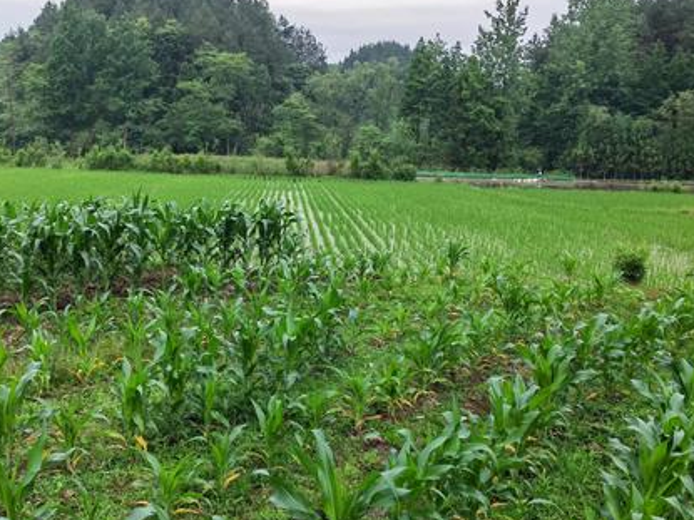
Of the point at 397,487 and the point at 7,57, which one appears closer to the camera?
the point at 397,487

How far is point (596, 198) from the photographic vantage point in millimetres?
30224

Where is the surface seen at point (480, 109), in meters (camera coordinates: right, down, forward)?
(10.47, -11.96, 49.42)

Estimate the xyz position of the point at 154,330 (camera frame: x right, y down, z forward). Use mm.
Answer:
(-1624, 592, 4995)

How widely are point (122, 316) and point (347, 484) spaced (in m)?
3.62

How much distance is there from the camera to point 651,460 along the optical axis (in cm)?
291

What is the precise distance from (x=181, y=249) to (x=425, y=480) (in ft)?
19.0

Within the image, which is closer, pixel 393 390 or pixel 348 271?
pixel 393 390

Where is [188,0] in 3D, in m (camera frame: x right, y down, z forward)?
(-19.65, -32.06, 72.93)

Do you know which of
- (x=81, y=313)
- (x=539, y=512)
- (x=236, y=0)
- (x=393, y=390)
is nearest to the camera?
(x=539, y=512)

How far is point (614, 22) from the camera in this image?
52.3 m

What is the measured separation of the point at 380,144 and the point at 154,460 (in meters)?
49.9

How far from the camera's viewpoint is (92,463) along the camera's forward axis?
10.9ft

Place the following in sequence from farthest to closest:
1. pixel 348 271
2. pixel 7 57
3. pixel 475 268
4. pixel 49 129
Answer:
pixel 7 57 > pixel 49 129 > pixel 475 268 > pixel 348 271

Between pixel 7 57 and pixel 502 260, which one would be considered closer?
pixel 502 260

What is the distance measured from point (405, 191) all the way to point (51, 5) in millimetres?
66399

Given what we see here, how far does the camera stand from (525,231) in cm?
1526

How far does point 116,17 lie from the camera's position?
66.3 meters

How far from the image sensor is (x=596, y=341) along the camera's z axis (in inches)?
186

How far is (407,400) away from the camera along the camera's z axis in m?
4.24

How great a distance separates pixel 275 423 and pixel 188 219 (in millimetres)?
4879

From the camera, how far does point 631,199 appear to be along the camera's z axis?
30305mm

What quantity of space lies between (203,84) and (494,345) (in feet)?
179
